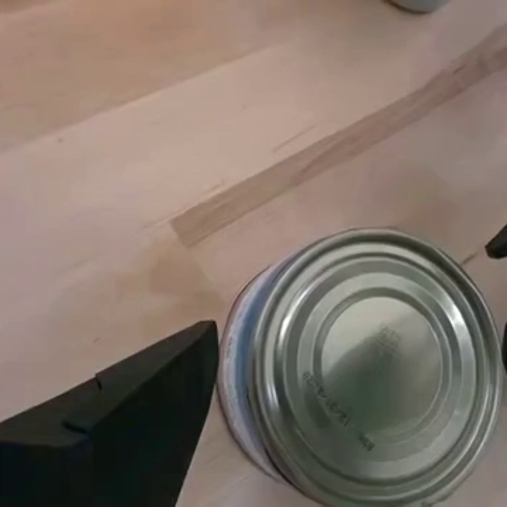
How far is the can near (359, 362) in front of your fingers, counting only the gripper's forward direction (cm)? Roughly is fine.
Around 1 cm.
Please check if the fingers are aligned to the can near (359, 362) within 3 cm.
Yes.
